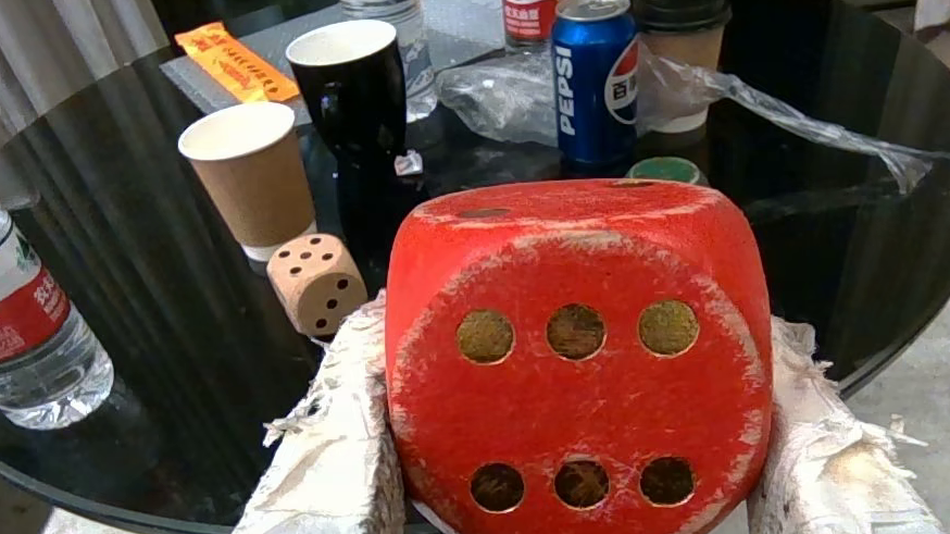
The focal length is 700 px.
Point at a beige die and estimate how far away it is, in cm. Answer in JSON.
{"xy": [317, 285], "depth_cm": 43.7}
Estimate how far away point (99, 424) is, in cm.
43.0
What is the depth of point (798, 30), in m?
0.718
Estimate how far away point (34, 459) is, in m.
0.415
